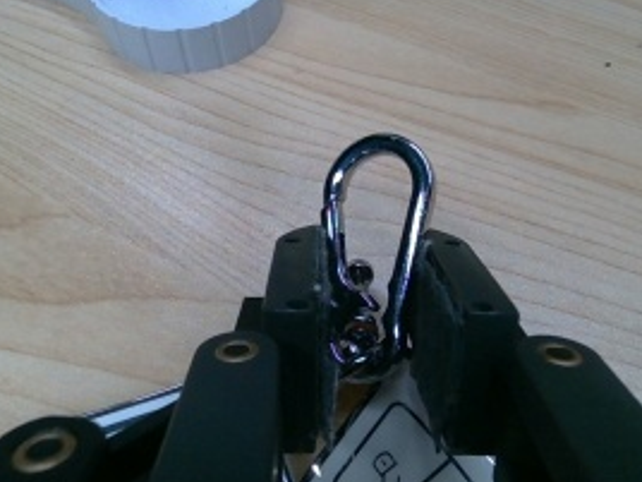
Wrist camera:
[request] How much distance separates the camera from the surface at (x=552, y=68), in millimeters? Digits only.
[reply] 161
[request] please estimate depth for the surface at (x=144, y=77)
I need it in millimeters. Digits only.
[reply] 157
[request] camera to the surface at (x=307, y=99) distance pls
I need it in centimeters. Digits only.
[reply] 15.3
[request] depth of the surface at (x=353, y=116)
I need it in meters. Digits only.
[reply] 0.150
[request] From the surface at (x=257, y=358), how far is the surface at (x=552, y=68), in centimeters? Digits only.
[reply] 14.0
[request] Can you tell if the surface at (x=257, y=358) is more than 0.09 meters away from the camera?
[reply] No.
